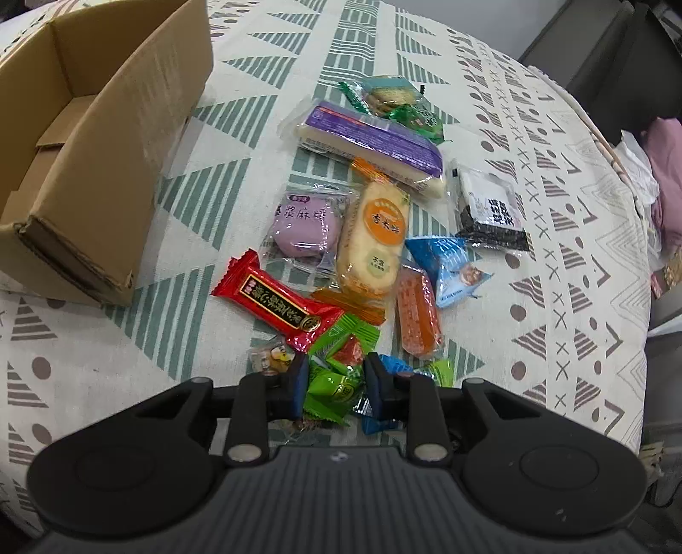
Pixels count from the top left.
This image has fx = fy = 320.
Input: Pixel (142, 219) to pixel (458, 56), how far (centimetres)? Just the number.
Output: 46.3
Input: Pixel (278, 430) to pixel (399, 381), how far (centimetres)? Just the number.
Output: 8.5
Input: Pixel (408, 548) to pixel (189, 168), how far (centimetres)? Just the number.
Output: 22.4
Input: Is pixel (142, 219) further away from the camera than pixel (189, 168)?
Output: Nope.
Input: How far off is pixel (399, 381) from whoever took this picture (centimetres)? Just the number.
Output: 10.1
